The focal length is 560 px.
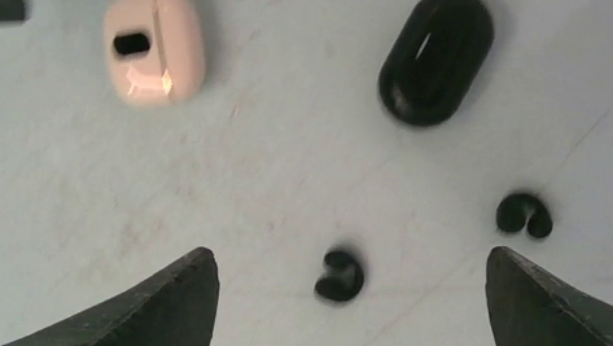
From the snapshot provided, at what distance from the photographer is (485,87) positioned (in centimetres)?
26.2

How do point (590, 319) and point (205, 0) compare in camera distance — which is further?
point (205, 0)

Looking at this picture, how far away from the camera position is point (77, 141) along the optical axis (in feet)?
0.957

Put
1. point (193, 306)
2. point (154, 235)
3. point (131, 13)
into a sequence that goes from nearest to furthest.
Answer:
point (193, 306)
point (131, 13)
point (154, 235)

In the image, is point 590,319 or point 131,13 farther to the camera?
point 131,13

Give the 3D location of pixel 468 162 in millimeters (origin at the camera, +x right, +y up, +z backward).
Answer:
(78, 5, -263)

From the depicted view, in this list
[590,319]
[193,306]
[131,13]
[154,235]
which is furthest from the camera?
[154,235]

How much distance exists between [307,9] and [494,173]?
0.120 m

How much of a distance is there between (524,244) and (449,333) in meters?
0.057

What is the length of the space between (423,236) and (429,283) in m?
0.023

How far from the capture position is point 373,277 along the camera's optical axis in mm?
270

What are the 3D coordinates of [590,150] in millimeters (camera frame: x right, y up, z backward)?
(135, 11, -255)

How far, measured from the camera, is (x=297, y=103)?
275 millimetres

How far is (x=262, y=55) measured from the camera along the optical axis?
0.912 feet

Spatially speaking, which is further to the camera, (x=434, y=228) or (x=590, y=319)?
(x=434, y=228)

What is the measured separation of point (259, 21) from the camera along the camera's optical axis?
278 millimetres

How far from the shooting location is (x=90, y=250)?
0.953 feet

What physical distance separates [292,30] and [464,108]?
92mm

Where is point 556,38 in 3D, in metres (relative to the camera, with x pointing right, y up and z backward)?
(0.119, 0.064, -0.258)

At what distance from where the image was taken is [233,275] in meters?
0.280

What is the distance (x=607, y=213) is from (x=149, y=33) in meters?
0.229

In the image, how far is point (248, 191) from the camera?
0.915 ft
